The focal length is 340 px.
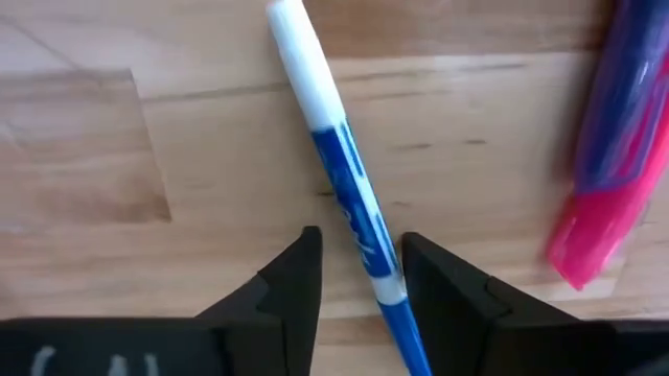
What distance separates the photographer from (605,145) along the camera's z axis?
0.282ft

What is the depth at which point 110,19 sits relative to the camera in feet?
0.229

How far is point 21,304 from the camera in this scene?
4.20 inches

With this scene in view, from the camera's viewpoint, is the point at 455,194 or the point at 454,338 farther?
the point at 455,194

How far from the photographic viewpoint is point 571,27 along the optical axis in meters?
0.075

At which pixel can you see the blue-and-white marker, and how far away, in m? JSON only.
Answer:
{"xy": [345, 198], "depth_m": 0.082}

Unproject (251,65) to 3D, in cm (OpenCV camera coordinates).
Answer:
(-1.8, -2.7, 7.3)

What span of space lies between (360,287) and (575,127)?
76mm

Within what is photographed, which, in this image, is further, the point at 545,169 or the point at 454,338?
the point at 545,169

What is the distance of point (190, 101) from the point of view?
0.078 m

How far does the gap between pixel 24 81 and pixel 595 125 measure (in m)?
0.136

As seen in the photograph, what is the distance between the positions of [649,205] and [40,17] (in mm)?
163

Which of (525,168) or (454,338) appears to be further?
(525,168)

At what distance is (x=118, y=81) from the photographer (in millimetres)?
76

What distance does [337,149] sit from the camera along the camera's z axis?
0.252 feet

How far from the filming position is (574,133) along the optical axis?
88 mm

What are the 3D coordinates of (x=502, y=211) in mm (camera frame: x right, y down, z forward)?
(48, 6, 99)

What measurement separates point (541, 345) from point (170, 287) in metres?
0.101
